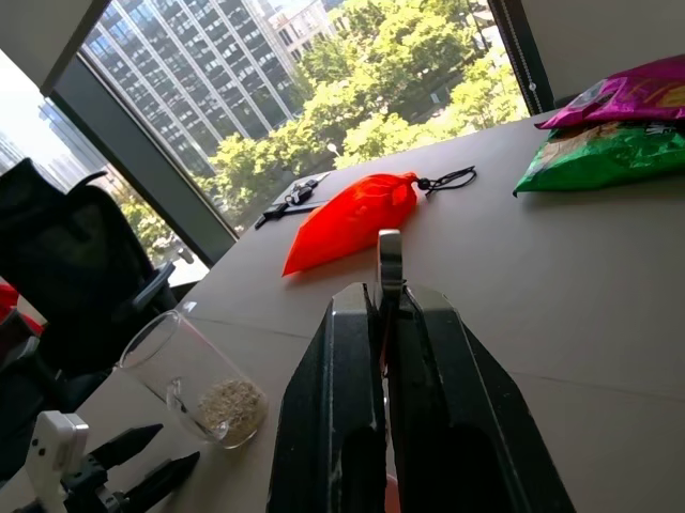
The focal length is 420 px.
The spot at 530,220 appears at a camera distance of 40.1 centimeters.
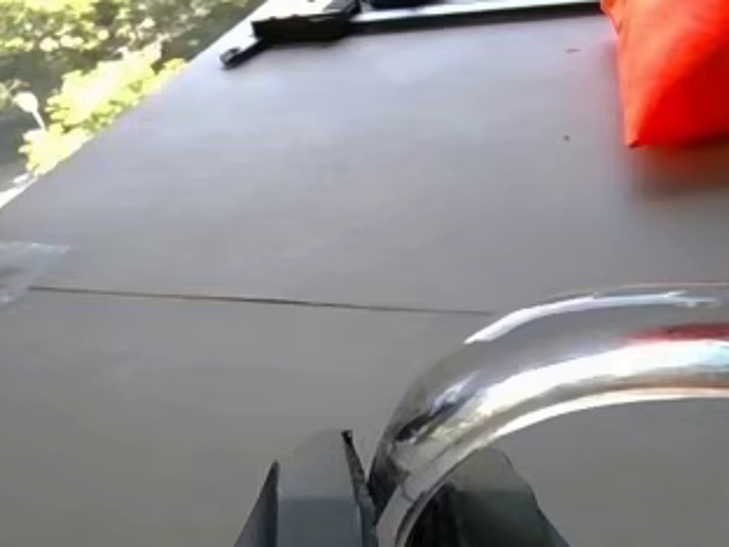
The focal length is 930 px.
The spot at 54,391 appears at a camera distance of 29.8 centimeters.
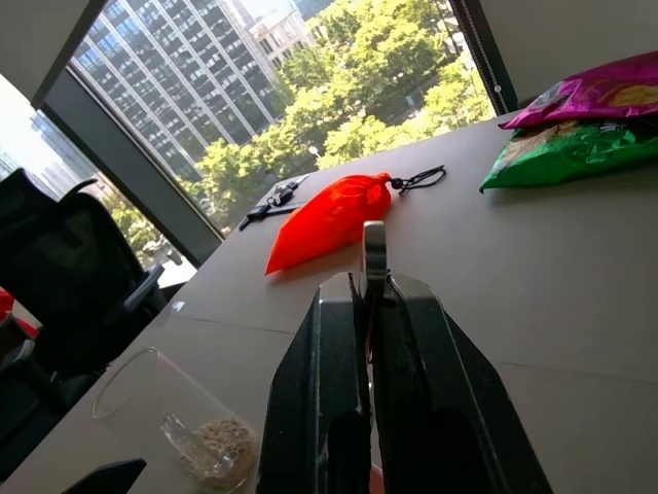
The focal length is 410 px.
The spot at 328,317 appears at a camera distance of 7.3 centimeters.
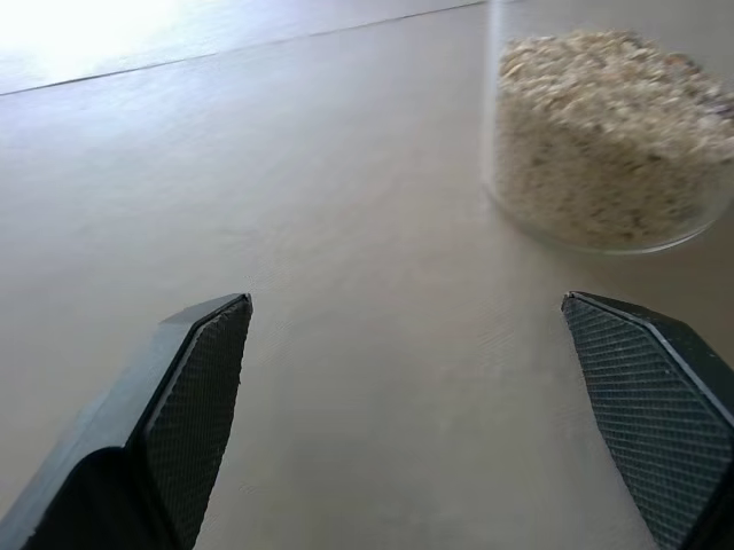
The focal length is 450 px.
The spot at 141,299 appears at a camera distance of 12.6 centimeters.
